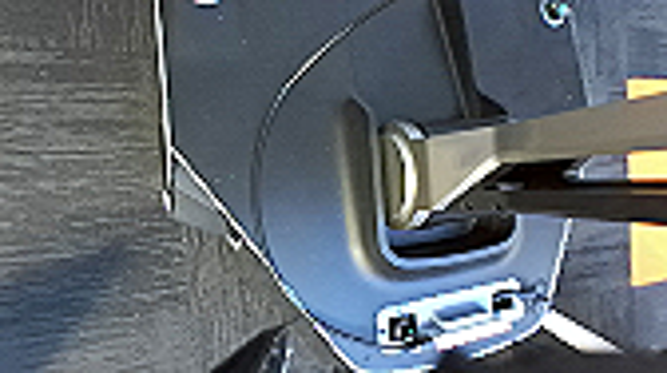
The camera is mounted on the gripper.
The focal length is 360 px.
Q: Tell me the distance from the camera to the point at (526, 180).
A: 310 millimetres.
Q: Estimate depth: the point at (236, 224).
A: 388 millimetres.
Q: What's farther from the viewpoint: the point at (533, 33) or the point at (522, 156)?
A: The point at (533, 33).
Q: What's the range from the camera to the point at (315, 136)?
A: 427 millimetres.
Q: Depth to the point at (402, 124), please.
A: 390 millimetres.
Q: Calculate the distance from the point at (402, 124) to the point at (522, 156).
A: 147 millimetres.
Q: what depth is the point at (506, 335) at
A: 479 millimetres.
